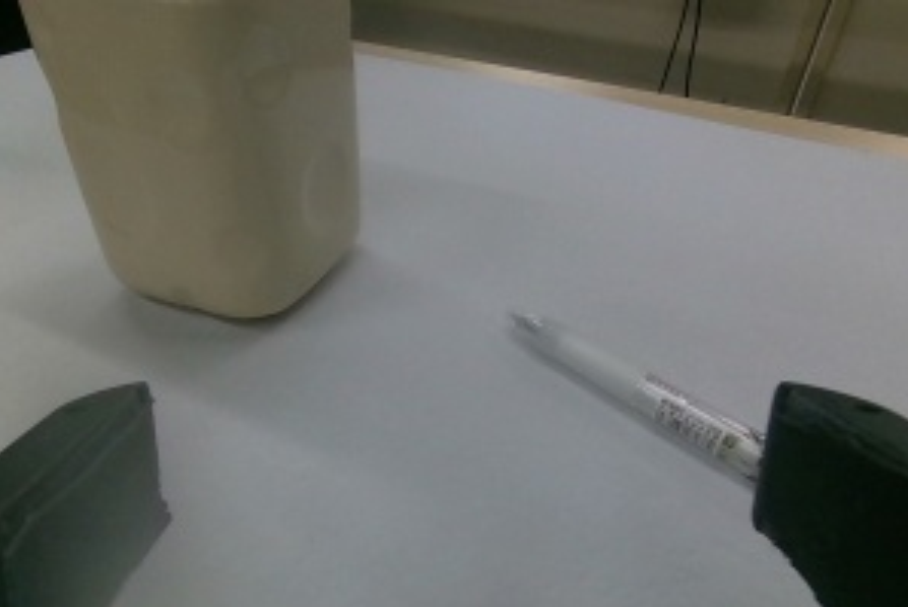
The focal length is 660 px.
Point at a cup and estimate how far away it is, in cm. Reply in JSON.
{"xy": [199, 144], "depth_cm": 18.6}
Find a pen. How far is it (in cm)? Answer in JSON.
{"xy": [644, 395], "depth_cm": 19.5}
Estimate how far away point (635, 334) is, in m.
0.228
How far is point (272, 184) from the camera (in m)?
0.202
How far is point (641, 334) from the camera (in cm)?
22.8
